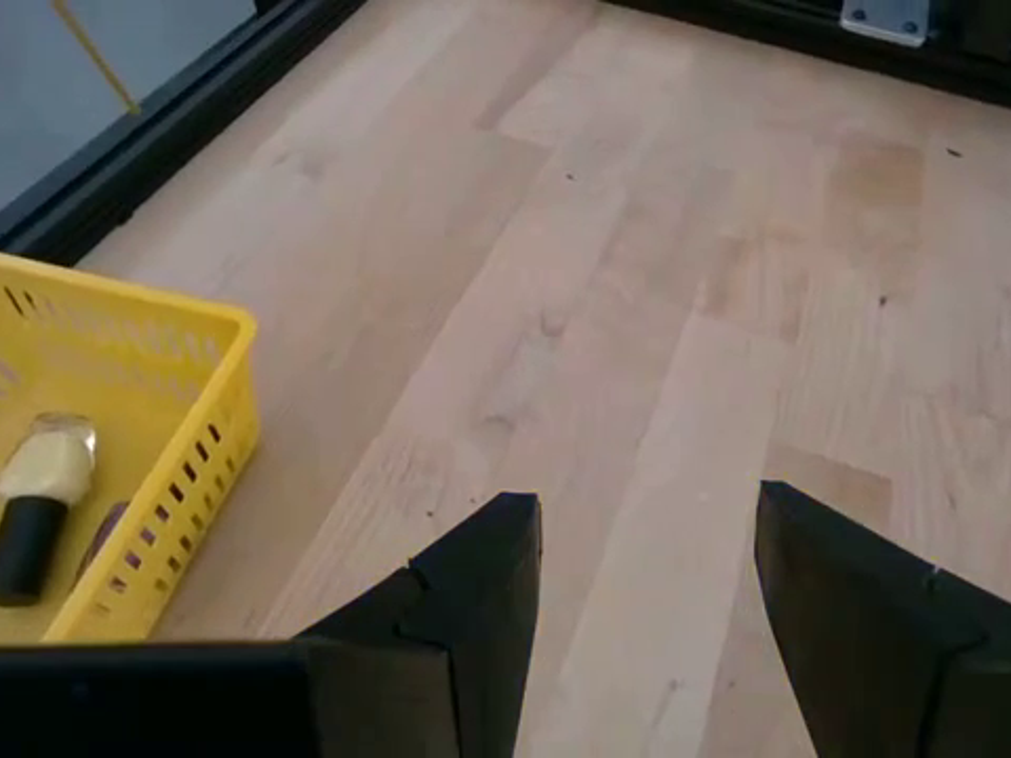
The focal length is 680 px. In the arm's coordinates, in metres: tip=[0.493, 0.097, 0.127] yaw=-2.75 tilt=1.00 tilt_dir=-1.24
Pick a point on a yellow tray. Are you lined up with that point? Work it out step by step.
Yellow tray: pixel (36, 337)
Going straight down, the gripper lands at: (583, 695)
Gap right in the picture ≈ -0.192 m
Gap up in the picture ≈ 0.104 m
Picture right, in the arm's axes = (cos(yaw), sin(yaw)) = (cos(-2.75), sin(-2.75)) = (-0.924, -0.382)
Picture up, in the arm's axes = (-sin(yaw), cos(yaw)) = (0.382, -0.924)
Move = gap right × picture right + gap up × picture up = -0.192 × (-0.924, -0.382) + 0.104 × (0.382, -0.924) = (0.217, -0.023) m
Goal = tip + move = (0.493, 0.097) + (0.217, -0.023) = (0.710, 0.074) m
Distance to move = √(0.217² + (-0.023)²) = 0.218 m
Lined up (within 0.02 m)? 0.218 ≥ 0.02, so no
